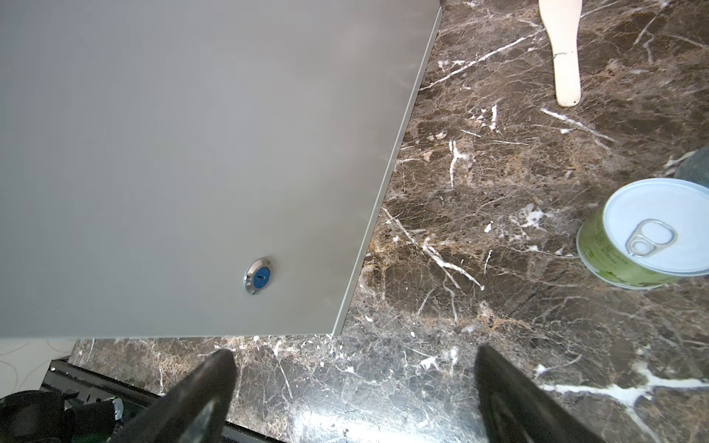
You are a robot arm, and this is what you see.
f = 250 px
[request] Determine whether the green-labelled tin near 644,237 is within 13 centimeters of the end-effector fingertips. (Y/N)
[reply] N
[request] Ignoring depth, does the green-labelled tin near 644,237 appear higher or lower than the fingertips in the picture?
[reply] higher
